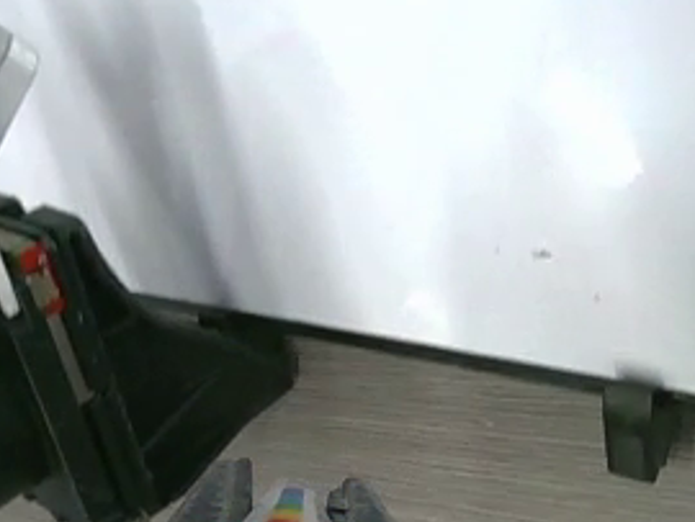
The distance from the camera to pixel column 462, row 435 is 323 mm.
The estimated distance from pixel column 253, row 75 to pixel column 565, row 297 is 95 mm.
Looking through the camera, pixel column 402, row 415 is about 337 mm away.
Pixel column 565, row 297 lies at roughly 241 mm from the camera.
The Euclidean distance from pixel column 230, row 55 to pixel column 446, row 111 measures 61 mm.
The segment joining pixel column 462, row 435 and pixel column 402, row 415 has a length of 24 mm.
